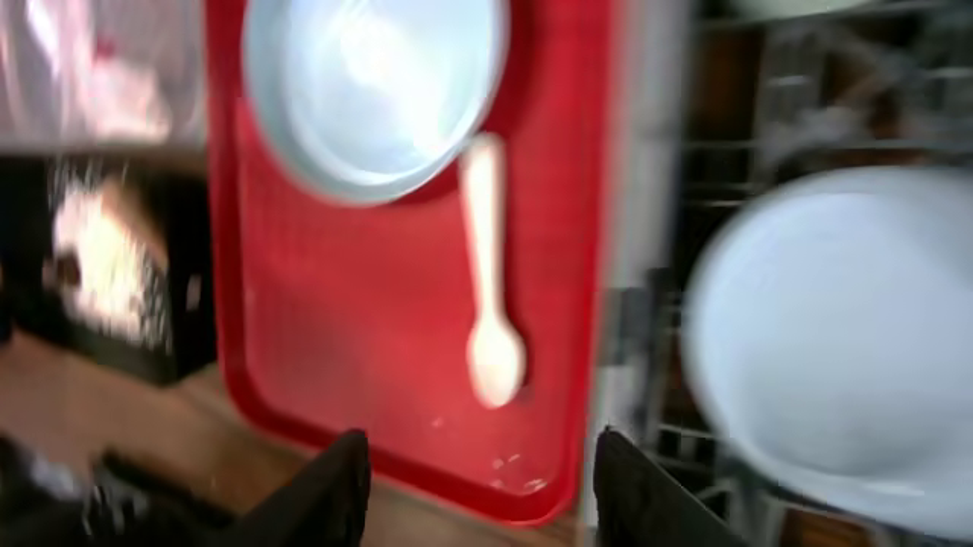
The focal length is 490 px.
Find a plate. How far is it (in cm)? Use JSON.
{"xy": [373, 84], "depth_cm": 31.0}
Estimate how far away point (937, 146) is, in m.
0.190
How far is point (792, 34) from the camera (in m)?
0.207
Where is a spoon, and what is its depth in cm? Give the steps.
Pixel: (490, 274)
Edge pixels: (487, 134), (497, 405)
Apparent span = √((497 - 487)² + (405 - 134)²) = 271 px
True span ≈ 16.0 cm
Depth = focal length · true span / apparent span = 490 · 16.0 / 271 = 28.9 cm
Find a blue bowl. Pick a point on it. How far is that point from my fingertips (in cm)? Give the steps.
Where the fingertips would meet: at (480, 453), depth ≈ 9.5 cm
Blue bowl: at (829, 335), depth ≈ 14.8 cm
Ahead = object depth - fingertip depth = 14.8 - 9.5 = 5.3 cm
Right of the fingertips ≈ 10.6 cm
Down from the fingertips ≈ -1.6 cm
Distance = √(ahead² + right² + down²) = √(5.3² + 10.6² + (-1.6)²) = 12.0 cm
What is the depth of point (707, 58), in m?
0.229
